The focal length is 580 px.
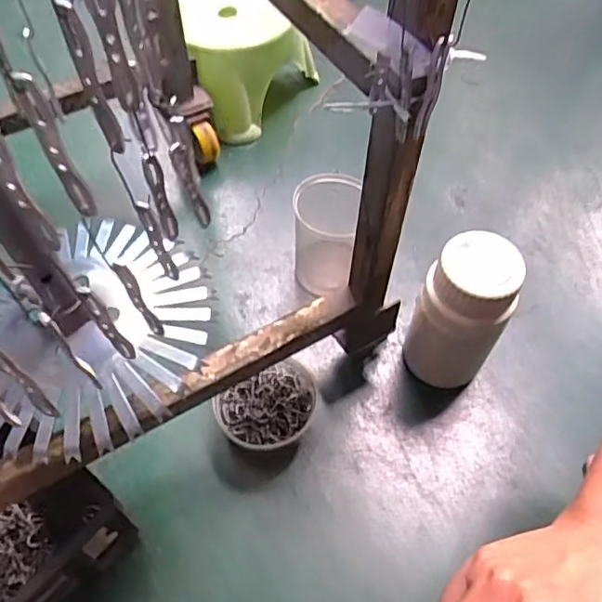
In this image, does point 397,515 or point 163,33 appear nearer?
point 397,515

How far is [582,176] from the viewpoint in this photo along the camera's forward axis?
0.922 meters

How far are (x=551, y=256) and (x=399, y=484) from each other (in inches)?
15.81

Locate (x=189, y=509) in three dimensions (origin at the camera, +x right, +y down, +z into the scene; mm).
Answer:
(-122, 230, 641)

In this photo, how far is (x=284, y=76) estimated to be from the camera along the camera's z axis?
999 mm

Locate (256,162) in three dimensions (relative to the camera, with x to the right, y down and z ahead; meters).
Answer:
(-0.072, -0.227, 0.949)

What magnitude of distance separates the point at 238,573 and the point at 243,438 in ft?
0.446

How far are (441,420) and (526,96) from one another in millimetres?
729

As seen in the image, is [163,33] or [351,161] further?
[351,161]

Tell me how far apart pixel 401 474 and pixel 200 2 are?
76.0 cm

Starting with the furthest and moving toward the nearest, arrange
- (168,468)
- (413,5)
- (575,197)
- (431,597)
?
(575,197), (168,468), (431,597), (413,5)

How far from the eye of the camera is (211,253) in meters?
0.825

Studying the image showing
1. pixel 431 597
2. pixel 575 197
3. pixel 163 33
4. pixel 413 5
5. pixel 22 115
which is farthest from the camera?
pixel 575 197

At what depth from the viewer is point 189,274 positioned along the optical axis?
46.6 cm

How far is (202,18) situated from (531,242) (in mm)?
619

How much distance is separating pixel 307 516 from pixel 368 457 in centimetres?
9.8

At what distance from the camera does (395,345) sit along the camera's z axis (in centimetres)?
75.6

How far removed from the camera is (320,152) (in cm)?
92.3

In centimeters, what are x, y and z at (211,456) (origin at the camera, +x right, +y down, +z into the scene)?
(-10.3, 17.9, 67.0)

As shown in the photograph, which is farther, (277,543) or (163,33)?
(163,33)

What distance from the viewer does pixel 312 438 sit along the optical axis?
686 millimetres

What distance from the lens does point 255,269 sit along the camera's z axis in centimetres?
81.3

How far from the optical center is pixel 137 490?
64.5cm
